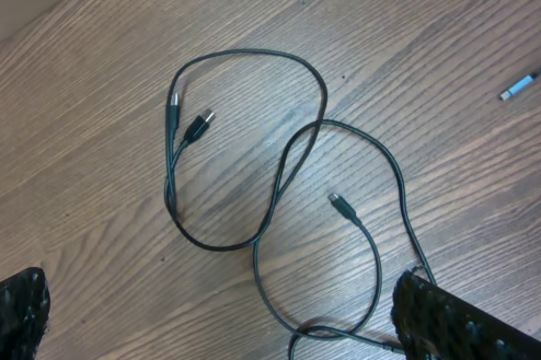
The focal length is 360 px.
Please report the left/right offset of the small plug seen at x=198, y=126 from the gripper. That's 28 millimetres to the left.
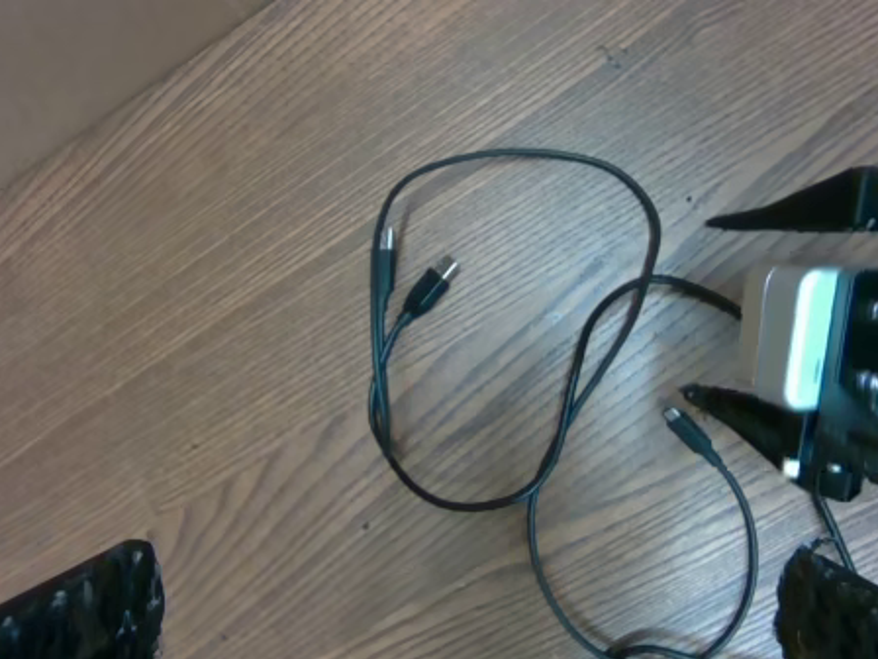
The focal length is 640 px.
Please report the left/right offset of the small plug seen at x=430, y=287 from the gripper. That's 28 millimetres to the left.
